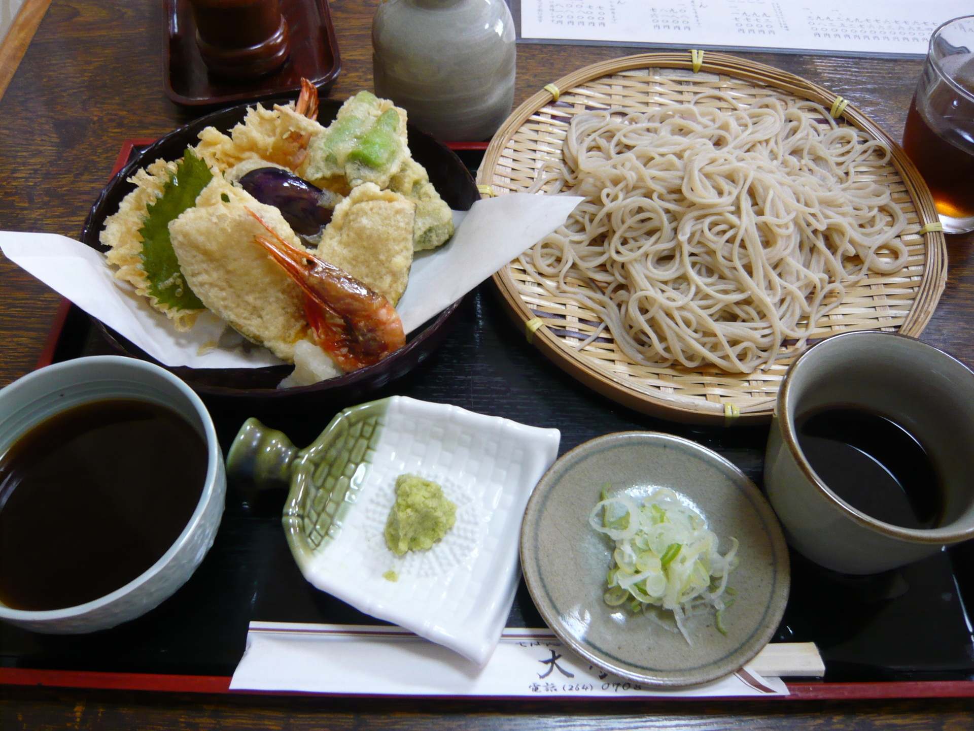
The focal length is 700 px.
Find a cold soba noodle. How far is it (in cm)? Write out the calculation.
Pixel: (716, 226)
Endpoints: (523, 256), (900, 211)
Apparent size = √((900 − 523)² + (256 − 211)²) = 380 px
Physical size ≈ 19.2 cm
Depth = focal length × physical size ÷ apparent size = 700 × 19.2 ÷ 380 = 35.4 cm
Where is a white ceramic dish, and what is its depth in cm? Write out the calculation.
Pixel: (365, 501)
Endpoints: (237, 439), (517, 562)
Apparent size = √((517 − 237)² + (562 − 439)²) = 306 px
Physical size ≈ 11.6 cm
Depth = focal length × physical size ÷ apparent size = 700 × 11.6 ÷ 306 = 26.5 cm
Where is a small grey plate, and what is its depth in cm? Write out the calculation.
Pixel: (589, 559)
Endpoints: (535, 490), (774, 629)
Apparent size = √((774 − 535)² + (629 − 490)²) = 276 px
Physical size ≈ 10.1 cm
Depth = focal length × physical size ÷ apparent size = 700 × 10.1 ÷ 276 = 25.6 cm
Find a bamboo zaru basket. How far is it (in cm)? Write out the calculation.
Pixel: (579, 321)
Endpoints: (481, 169), (929, 313)
Apparent size = √((929 − 481)² + (313 − 169)²) = 471 px
Physical size ≈ 23.1 cm
Depth = focal length × physical size ÷ apparent size = 700 × 23.1 ÷ 471 = 34.3 cm
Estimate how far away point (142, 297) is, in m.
0.313
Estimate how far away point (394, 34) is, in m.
0.353
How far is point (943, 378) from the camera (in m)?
0.258
